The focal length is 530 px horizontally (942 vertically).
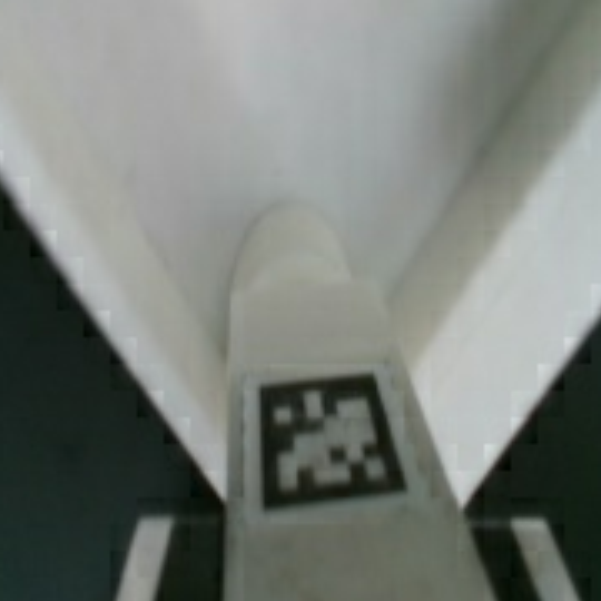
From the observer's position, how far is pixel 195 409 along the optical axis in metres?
0.123

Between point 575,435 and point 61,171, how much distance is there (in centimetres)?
15.3

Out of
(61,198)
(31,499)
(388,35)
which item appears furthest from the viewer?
(31,499)

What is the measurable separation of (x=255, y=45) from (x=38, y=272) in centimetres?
6.8

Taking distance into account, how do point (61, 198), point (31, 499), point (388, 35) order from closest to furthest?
1. point (61, 198)
2. point (388, 35)
3. point (31, 499)

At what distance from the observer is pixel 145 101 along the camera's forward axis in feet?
0.435

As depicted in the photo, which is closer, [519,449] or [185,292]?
[185,292]

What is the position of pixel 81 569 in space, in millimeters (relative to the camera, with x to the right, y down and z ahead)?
(-66, 46, 162)

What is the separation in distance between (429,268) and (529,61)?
0.041m

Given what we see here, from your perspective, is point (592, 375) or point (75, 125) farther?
point (592, 375)

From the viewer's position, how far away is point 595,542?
0.175 metres

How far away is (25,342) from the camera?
0.479 ft

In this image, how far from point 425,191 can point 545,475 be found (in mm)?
69

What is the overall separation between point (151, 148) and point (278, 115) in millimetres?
33

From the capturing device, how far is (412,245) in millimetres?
145

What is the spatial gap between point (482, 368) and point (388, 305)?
28mm

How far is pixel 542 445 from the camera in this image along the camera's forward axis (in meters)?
0.165

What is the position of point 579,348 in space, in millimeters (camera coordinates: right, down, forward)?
(84, 8, 160)

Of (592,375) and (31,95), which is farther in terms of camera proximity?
(592,375)

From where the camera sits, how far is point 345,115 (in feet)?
0.450

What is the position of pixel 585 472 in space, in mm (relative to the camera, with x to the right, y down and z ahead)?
(91, 31, 169)

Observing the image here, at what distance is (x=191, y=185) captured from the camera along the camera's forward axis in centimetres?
13.8

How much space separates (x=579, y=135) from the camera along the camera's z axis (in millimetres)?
117
